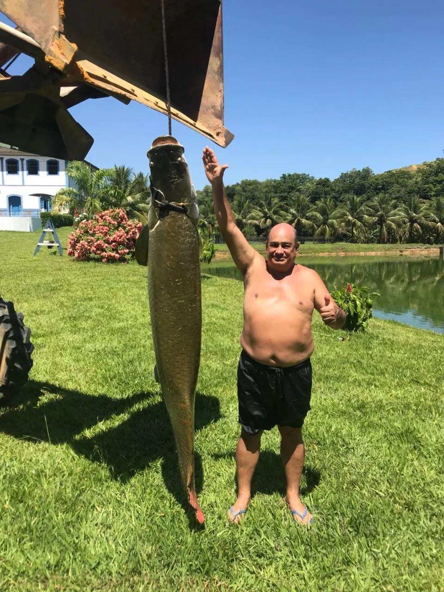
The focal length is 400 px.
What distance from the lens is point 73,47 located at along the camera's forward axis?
2094mm

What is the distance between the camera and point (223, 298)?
12547 mm

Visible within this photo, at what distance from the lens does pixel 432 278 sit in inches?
1060

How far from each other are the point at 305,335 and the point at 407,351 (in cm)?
547

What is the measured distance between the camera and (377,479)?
3.34m

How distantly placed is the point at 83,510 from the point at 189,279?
194cm

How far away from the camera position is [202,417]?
4363 millimetres

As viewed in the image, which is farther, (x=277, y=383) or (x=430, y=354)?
(x=430, y=354)

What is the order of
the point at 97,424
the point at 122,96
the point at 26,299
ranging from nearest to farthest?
the point at 122,96
the point at 97,424
the point at 26,299

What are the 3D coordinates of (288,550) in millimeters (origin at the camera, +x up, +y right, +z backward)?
(-1667, 435, -2633)

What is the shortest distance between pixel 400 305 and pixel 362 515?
15440 mm

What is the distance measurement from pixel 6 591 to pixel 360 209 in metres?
67.4

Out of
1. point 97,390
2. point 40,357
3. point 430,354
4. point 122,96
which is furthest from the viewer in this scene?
point 430,354

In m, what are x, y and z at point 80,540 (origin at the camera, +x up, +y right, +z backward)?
(-1.59, -0.92, -2.61)

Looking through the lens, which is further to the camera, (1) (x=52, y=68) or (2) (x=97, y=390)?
(2) (x=97, y=390)

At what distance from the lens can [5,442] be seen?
371 centimetres

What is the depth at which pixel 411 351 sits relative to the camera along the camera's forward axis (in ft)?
24.7

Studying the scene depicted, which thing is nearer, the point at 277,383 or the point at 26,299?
the point at 277,383

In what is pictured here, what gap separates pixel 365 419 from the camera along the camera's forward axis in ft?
14.5

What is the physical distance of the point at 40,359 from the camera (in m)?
5.94

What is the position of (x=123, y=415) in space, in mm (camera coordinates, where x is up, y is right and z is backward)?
(-1282, -1058, -4328)

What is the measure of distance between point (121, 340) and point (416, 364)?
496cm

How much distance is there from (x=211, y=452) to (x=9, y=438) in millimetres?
1902
